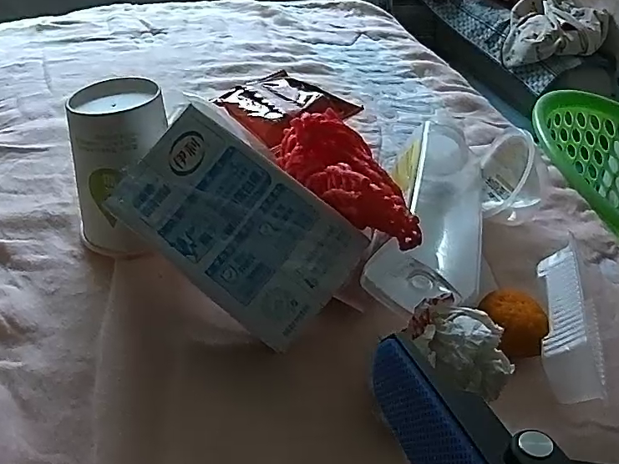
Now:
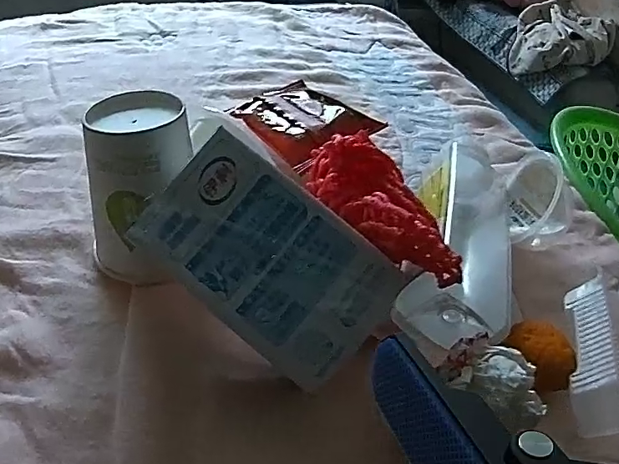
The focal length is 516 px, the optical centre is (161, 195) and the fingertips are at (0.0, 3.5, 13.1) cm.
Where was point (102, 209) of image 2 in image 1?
[85, 187]
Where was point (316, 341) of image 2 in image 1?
[281, 300]
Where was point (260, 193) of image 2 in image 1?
[226, 163]
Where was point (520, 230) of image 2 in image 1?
[494, 205]
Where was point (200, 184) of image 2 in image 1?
[170, 156]
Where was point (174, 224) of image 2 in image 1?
[147, 194]
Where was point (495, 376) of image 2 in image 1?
[458, 334]
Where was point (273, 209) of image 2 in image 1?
[239, 178]
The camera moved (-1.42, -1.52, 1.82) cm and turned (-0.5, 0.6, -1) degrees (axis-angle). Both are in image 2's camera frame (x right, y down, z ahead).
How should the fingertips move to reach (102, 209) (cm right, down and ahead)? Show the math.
Same point in image 1: (85, 187)
Lens distortion: small
With the camera's turn undone = (85, 187) rotated by (0.5, -0.6, 1) degrees = (80, 181)
Shift in y = 181 - 209 = -28 px
Pixels from centre = 181 - 195 = -14 px
Depth = (focal length * move down - pixels from centre * move ahead) / shift = (516 * (-1.52) - (-14) * 1.82) / (-28) = (-784.32 - (-25.48)) / (-28) = -758.84 / (-28) = 27.1 cm
Right of the camera = (x - centre x) * depth / focal length = (102 - 161) * 27.1 / 516 = -3.1 cm
Down from the camera = (y - centre y) * depth / focal length = (209 - 195) * 27.1 / 516 = 0.7 cm
From the fingertips = (right, down, depth) - fingertips = (-3.1, 0.7, 27.1) - (0.0, 3.5, 13.1) = (-3.1, -2.8, 14.0) cm
Between the fingers? no
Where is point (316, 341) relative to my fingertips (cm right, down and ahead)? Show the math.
Same point in image 1: (281, 300)
Lens distortion: too large to triangulate
Depth by eye ≈ 19.5 cm
Right of the camera ≈ 6.2 cm
Down from the camera ≈ 5.9 cm
From the fingertips = (right, down, depth) - fingertips = (6.2, 5.9, 19.5) - (0.0, 3.5, 13.1) = (6.2, 2.4, 6.4) cm
Between the fingers? no
